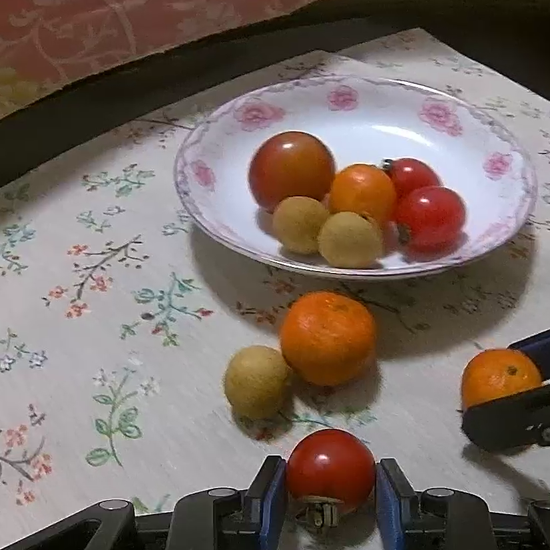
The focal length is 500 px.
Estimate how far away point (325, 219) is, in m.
0.206
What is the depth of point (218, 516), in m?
0.100
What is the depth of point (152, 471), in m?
0.168
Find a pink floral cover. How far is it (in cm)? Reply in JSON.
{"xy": [68, 26], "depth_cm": 22.6}
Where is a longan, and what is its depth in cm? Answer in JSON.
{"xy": [258, 382], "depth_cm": 16.9}
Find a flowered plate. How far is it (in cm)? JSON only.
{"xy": [509, 172], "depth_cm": 23.2}
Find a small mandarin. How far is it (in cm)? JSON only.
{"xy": [496, 372], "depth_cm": 16.5}
